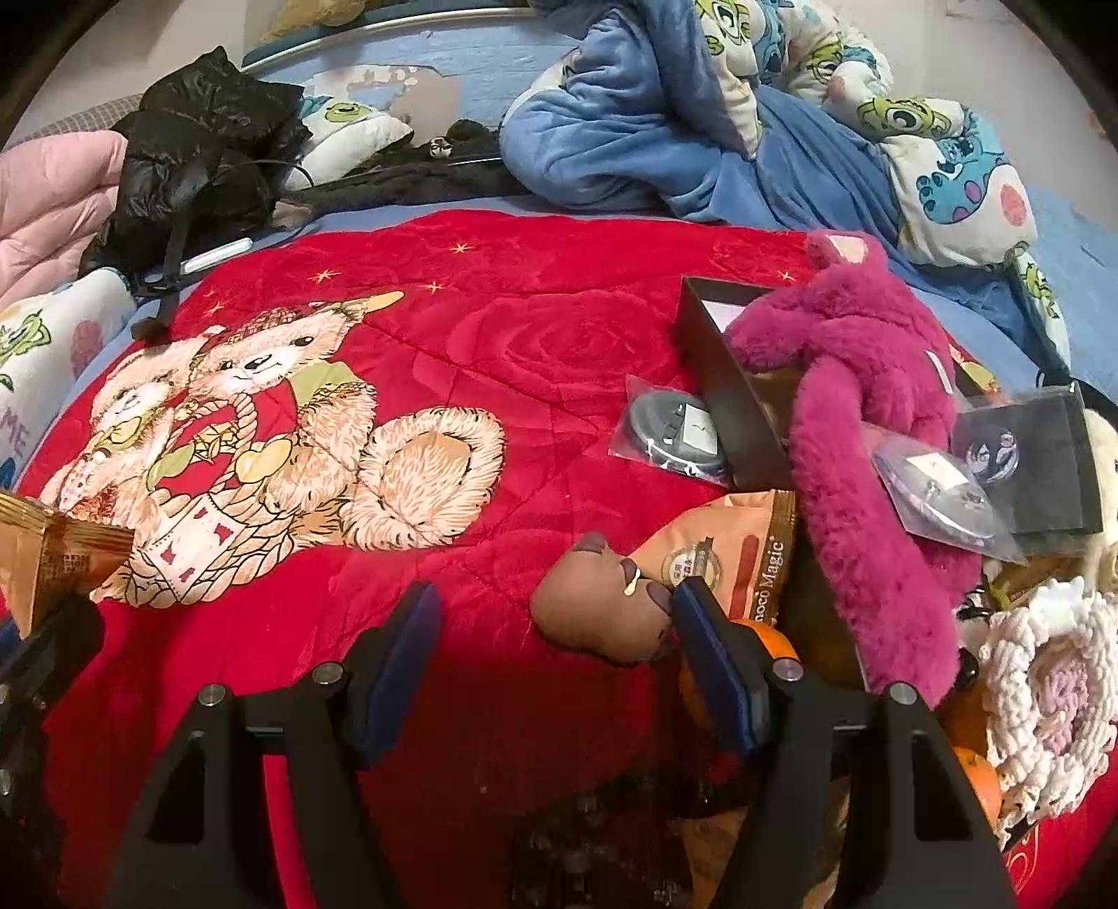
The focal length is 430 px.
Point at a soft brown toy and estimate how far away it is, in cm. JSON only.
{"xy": [595, 604], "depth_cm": 11.9}
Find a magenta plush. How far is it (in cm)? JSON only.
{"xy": [859, 335], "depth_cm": 13.3}
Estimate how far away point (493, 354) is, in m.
0.238
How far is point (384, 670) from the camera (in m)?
0.074
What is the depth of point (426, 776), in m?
0.091
